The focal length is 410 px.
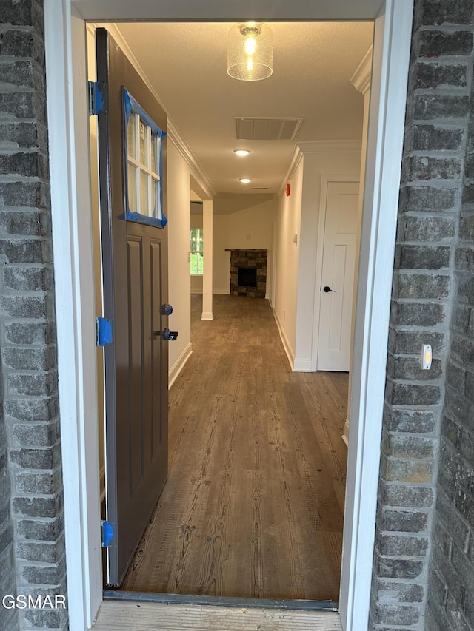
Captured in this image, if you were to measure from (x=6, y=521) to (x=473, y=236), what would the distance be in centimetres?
157

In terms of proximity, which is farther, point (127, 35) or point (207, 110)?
point (207, 110)

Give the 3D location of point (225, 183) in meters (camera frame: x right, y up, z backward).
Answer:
(-0.20, 2.32, -7.15)

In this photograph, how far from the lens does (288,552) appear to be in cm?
188

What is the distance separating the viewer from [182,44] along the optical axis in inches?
84.7

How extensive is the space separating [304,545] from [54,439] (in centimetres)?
131

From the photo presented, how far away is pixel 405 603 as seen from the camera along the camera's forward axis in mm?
1290

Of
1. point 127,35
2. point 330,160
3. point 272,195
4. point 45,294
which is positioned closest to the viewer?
point 45,294

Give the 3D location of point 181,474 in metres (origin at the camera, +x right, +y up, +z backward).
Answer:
(-0.34, -0.97, -2.50)

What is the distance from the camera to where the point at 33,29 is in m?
1.11

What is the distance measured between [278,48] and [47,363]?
2.01 meters

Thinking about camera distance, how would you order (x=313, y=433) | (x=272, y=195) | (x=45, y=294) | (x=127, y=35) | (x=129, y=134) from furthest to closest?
1. (x=272, y=195)
2. (x=313, y=433)
3. (x=127, y=35)
4. (x=129, y=134)
5. (x=45, y=294)

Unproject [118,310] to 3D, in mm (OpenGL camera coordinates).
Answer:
(-444, 19, -1536)

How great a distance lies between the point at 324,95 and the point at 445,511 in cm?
267

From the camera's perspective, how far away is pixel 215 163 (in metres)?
5.40

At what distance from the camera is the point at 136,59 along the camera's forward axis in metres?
2.34

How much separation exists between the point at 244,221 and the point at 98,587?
10.5m

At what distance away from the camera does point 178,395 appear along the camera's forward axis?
12.6ft

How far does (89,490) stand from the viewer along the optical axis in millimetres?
1385

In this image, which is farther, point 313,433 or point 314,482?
point 313,433

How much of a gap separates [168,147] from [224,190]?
4.62 m

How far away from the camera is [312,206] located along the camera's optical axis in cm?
443

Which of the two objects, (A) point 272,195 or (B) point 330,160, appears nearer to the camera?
(B) point 330,160
